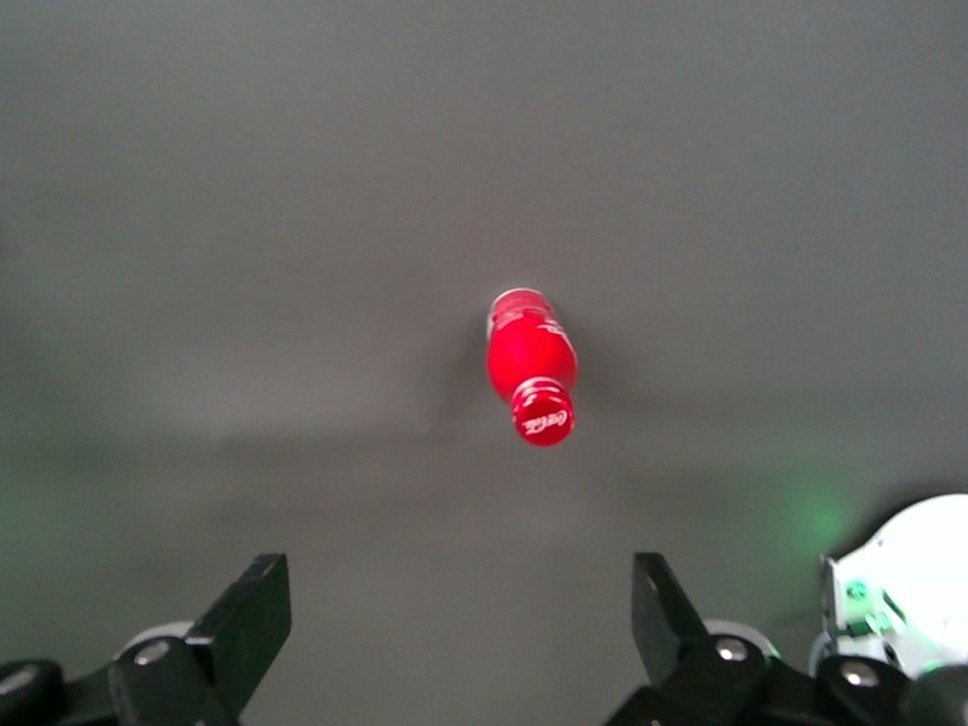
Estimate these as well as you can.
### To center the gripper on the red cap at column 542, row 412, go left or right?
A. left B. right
B.

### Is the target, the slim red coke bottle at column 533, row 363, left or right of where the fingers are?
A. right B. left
A.

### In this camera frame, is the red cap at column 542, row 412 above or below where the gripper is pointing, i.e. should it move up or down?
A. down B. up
B.

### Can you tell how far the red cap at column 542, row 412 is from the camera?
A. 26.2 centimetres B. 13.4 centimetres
A.

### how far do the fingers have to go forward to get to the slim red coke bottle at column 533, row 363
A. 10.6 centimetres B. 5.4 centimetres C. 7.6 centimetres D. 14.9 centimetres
D.

